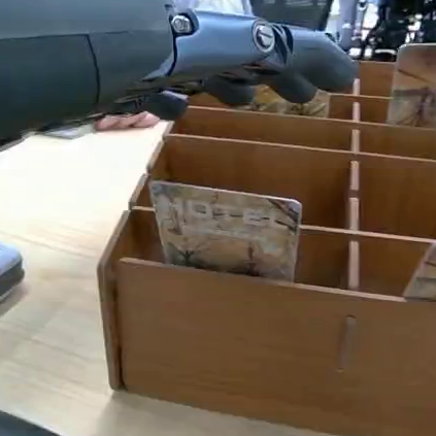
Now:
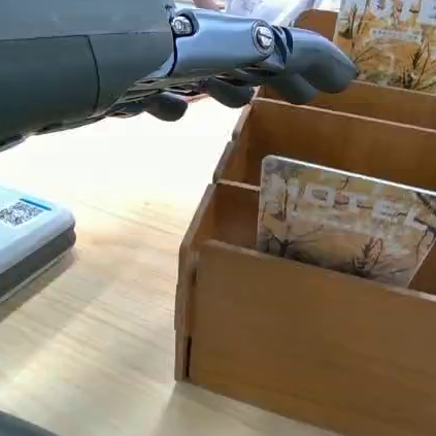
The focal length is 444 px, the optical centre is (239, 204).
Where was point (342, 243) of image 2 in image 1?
[229, 248]
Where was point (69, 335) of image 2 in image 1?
[16, 360]
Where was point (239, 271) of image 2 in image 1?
[150, 282]
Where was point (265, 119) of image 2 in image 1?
[177, 151]
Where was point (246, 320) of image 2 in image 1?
[163, 324]
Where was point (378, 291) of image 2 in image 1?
[265, 286]
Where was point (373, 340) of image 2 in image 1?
[268, 329]
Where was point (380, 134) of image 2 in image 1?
[275, 156]
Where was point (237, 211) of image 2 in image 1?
[152, 233]
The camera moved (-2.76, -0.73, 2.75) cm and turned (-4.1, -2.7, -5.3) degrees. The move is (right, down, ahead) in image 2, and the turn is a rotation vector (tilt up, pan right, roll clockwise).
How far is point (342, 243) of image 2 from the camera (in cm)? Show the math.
Match in image 1: (229, 248)
Lens distortion: small
Corrected for the turn = (229, 248) rotated by (4.1, 2.7, 5.3) degrees = (247, 216)
Shift in x = 247 − 342 = -95 px
Pixels from centre = 247 − 239 = 8 px
Depth = (focal length × move right − pixels from centre × move ahead) / shift = (444 × (-2.76) − 8 × 2.75) / (-95) = (-1225.44 − 22) / (-95) = -1247.44 / (-95) = 13.1 cm
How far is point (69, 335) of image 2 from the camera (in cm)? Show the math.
Match in image 1: (16, 360)
Lens distortion: small
Corrected for the turn = (16, 360) rotated by (4.1, 2.7, 5.3) degrees = (34, 303)
Shift in x = 34 − 69 = -35 px
Pixels from centre = 34 − 239 = -205 px
Depth = (focal length × move right − pixels from centre × move ahead) / shift = (444 × (-2.76) − (-205) × 2.75) / (-35) = (-1225.44 − (-563.75)) / (-35) = -661.69 / (-35) = 18.9 cm
